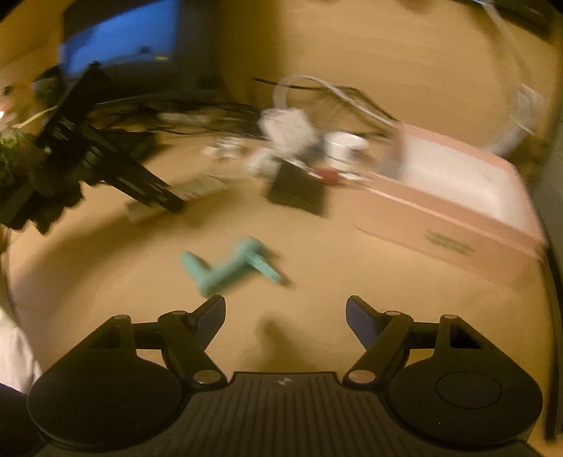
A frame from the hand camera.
The depth at the point at <173, 332> is 7.8 cm.
The depth at the point at <298, 123> is 38.7 cm.
The depth at the point at <285, 224> is 29.5 cm.
The depth at the point at <412, 155> is 36.3 cm.
The depth at the point at <405, 165> is 37.6 cm.
